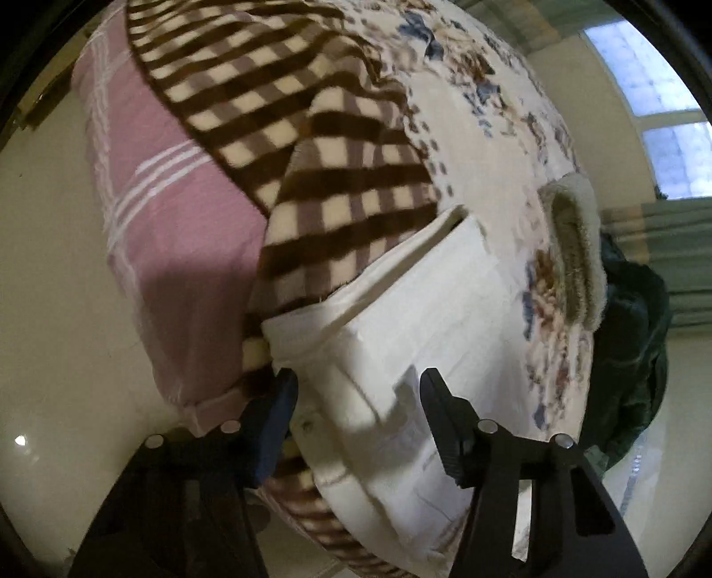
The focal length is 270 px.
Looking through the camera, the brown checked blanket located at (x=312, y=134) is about 12.5 centimetres away.
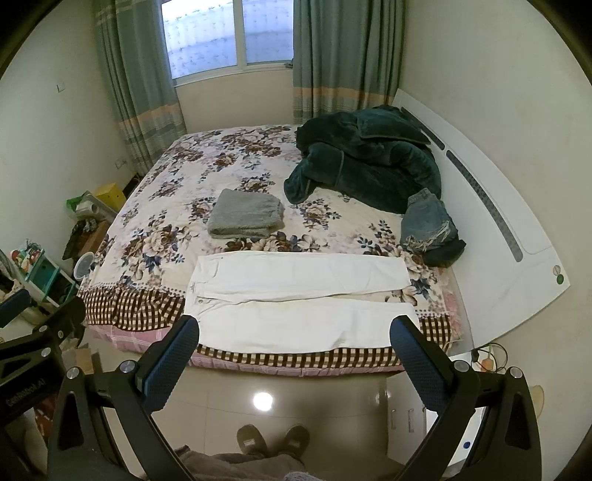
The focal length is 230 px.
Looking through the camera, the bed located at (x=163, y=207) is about 103.6 centimetres away.
